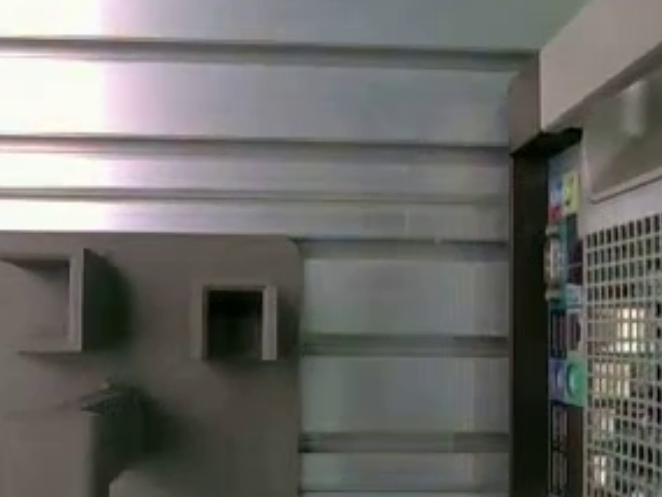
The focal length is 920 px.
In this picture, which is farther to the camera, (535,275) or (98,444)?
(535,275)

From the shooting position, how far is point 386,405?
37.4 cm

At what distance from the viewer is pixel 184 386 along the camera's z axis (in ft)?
1.194

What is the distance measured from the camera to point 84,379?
360 millimetres

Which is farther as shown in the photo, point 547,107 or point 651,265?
point 547,107

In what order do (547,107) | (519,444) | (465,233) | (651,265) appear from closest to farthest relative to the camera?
(651,265) → (547,107) → (519,444) → (465,233)

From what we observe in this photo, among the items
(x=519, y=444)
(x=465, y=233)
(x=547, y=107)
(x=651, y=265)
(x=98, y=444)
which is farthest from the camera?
(x=465, y=233)

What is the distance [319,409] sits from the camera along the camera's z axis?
372mm

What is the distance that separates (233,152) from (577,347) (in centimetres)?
15.6

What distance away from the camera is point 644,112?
0.924 ft

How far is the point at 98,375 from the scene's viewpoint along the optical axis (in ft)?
1.185

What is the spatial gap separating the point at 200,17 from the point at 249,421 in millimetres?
166

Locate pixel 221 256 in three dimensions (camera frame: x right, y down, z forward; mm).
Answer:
(-44, 4, 370)

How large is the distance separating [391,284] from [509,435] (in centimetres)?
7.7

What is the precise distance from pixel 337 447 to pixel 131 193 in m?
0.133

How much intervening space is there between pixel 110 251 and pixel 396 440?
138 millimetres

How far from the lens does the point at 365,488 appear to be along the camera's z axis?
371 mm

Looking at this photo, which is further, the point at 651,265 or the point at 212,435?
the point at 212,435

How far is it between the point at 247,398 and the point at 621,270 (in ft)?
0.505

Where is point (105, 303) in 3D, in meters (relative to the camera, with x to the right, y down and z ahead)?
(-0.088, 0.022, 0.358)

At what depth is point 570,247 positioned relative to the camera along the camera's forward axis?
343mm

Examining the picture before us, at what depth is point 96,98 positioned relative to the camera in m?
0.378

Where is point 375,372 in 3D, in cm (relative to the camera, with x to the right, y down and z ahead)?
(1.8, 5.1, 37.5)
